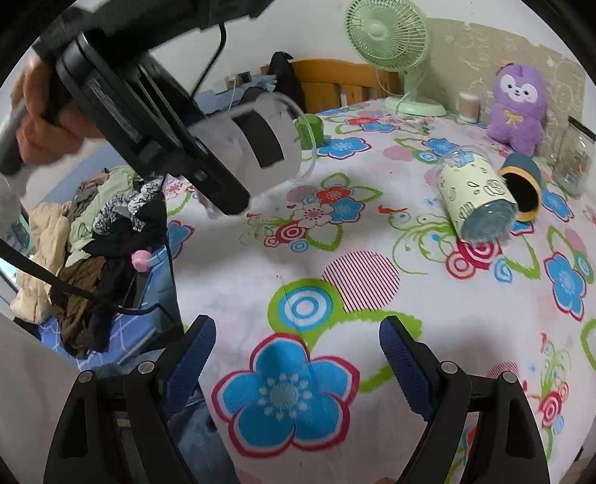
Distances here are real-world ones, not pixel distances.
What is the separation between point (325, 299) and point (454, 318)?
0.100m

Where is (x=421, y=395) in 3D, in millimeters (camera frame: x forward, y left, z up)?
(62, -44, -54)

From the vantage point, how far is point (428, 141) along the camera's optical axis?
34.0 centimetres

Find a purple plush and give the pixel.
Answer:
(517, 100)

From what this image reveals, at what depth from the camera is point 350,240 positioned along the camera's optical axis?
210 millimetres

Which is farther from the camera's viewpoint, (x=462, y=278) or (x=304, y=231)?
(x=304, y=231)

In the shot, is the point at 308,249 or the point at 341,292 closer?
the point at 341,292

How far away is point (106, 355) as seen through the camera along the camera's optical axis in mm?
513

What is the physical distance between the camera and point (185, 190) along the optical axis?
34.8cm

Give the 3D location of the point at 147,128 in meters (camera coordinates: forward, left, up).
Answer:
(0.066, 0.054, 0.042)

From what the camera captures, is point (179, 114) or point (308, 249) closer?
point (179, 114)

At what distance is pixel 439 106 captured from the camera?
45.8 centimetres

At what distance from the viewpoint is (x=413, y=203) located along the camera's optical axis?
23.1 centimetres

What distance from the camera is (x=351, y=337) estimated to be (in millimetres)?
147

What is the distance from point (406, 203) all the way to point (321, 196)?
9.6cm

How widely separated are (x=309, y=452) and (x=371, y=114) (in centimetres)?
58.8

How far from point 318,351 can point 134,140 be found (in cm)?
15.4

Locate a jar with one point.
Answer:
(575, 158)

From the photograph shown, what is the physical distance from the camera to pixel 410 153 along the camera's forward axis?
312 millimetres
